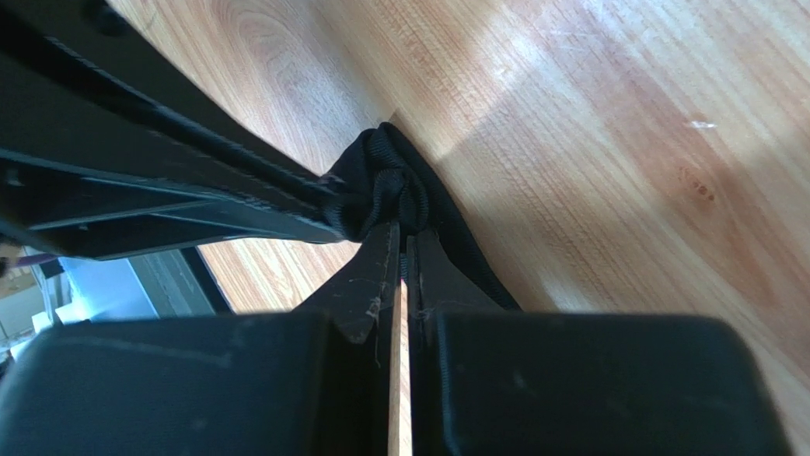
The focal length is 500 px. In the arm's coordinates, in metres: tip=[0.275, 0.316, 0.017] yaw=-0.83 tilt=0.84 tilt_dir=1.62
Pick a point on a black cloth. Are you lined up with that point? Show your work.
Black cloth: at (386, 184)
Spot straight below the gripper: (423, 223)
Offset right in the picture ≈ -0.002 m
Offset up in the picture ≈ 0.015 m
Picture right, in the arm's axes = (cos(yaw), sin(yaw)) = (cos(-0.83), sin(-0.83)) = (0.675, -0.738)
Picture up, in the arm's axes = (-sin(yaw), cos(yaw)) = (0.738, 0.675)
Move = offset right × picture right + offset up × picture up = -0.002 × (0.675, -0.738) + 0.015 × (0.738, 0.675) = (0.010, 0.012) m
Target = tip + move = (0.275, 0.316) + (0.010, 0.012) = (0.285, 0.328) m
Length of the move = √(0.010² + 0.012²) = 0.016 m
Lined up (within 0.02 m)? 0.016 < 0.02, so yes
